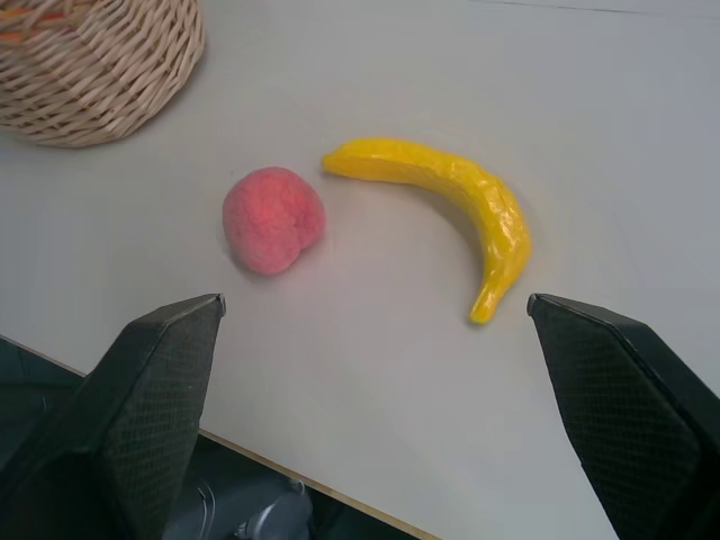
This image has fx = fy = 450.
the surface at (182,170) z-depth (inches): 13.5
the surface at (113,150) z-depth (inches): 14.3
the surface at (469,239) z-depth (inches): 10.7
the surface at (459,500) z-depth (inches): 8.3
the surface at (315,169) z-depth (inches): 12.5
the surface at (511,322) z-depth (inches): 9.6
